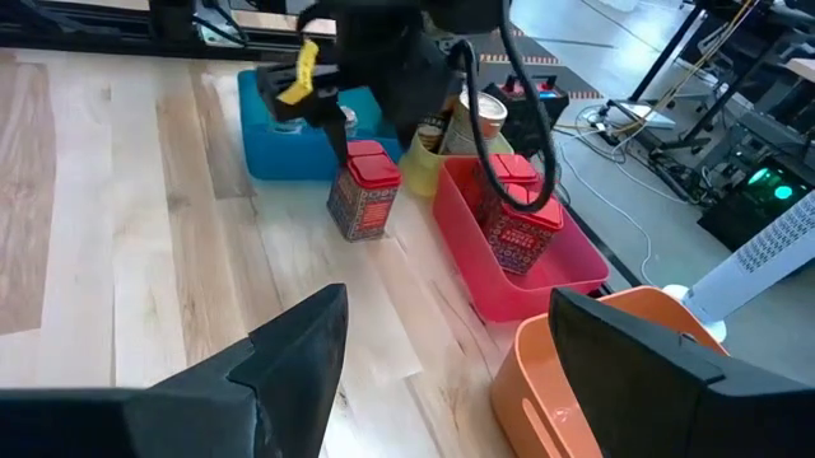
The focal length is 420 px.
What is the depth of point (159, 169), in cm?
41.9
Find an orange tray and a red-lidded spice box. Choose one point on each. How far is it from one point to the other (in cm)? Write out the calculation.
Orange tray: pixel (536, 407), depth ~ 27.9 cm
Red-lidded spice box: pixel (369, 178), depth ~ 37.7 cm
Difference in the image plane ~ 20.7 cm
Depth difference = 37.7 - 27.9 = 9.8 cm
Total distance = sqrt(difference in the image plane**2 + depth difference**2) = sqrt(20.7**2 + 9.8**2) = 22.9 cm
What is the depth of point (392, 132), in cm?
52.6
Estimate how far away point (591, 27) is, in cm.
469.8
